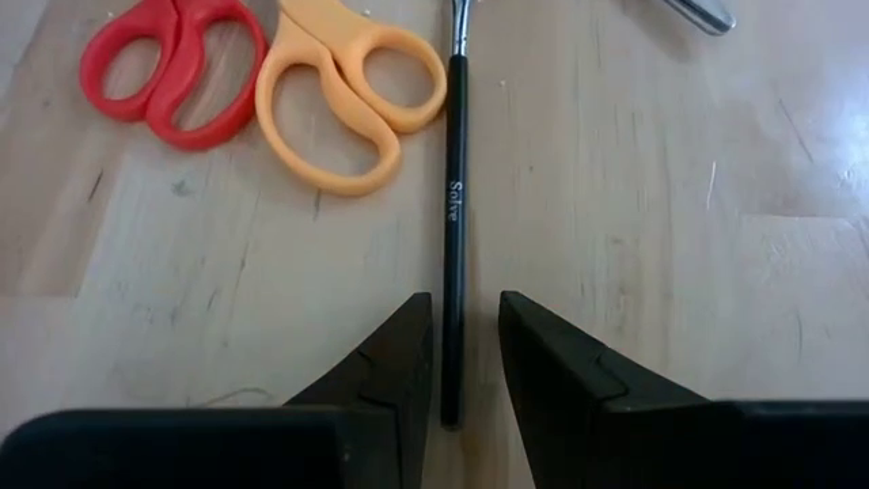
Query: how much distance between gripper fingers and the thin black brush handle @ (451,204)
I need it in cm. No need to be exact. Don't use digits.
Result: Three centimetres.
